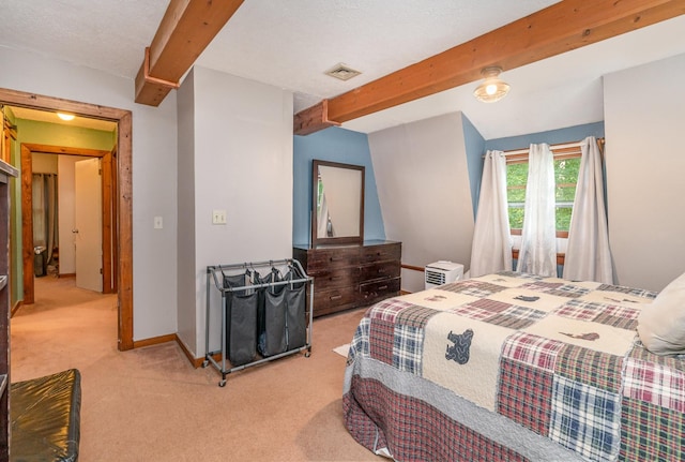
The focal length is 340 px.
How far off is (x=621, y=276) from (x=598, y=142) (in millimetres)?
1223

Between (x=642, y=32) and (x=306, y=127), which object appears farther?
(x=306, y=127)

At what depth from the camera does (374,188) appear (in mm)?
4824

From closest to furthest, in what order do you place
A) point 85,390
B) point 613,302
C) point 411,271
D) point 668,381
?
point 668,381 < point 613,302 < point 85,390 < point 411,271

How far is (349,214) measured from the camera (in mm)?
4461

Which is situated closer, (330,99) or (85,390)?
(85,390)

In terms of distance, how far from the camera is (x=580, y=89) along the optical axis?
288 cm

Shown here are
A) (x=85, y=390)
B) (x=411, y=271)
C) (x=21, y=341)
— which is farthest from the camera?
(x=411, y=271)

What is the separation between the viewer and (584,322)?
5.30ft

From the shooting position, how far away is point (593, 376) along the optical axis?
3.81ft

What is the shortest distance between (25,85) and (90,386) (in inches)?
88.5

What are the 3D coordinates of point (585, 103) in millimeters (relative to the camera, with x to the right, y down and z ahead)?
(2184, -1142, 3014)

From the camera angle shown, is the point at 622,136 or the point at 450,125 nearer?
the point at 622,136

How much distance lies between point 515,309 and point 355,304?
2.46m

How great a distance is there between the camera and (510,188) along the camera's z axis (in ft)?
12.8

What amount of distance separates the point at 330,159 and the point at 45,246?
19.4ft

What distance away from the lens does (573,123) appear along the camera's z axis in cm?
329

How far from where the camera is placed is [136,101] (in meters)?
2.88

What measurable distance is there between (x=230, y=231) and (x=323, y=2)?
1797 mm

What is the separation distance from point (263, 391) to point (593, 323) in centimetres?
201

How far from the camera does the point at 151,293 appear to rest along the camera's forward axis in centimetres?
307

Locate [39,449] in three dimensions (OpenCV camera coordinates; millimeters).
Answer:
(-953, 686, 1056)

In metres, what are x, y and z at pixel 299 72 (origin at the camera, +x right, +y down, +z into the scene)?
(-0.34, -1.26, 2.67)
